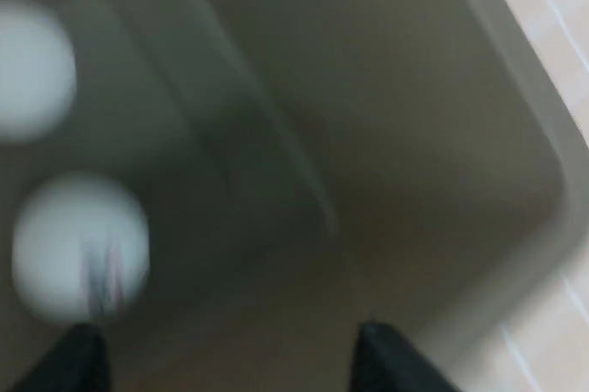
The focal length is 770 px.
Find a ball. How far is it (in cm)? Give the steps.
Location: (82, 229)
Opposite edges: (13, 248), (148, 248)
Apparent size = 148 − 13 = 135 px
Real size ≈ 4.5 cm
Depth = focal length × real size / apparent size = 770 × 4.5 / 135 = 25.7 cm
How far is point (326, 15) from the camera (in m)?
0.274
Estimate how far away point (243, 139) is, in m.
0.286
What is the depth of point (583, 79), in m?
0.385
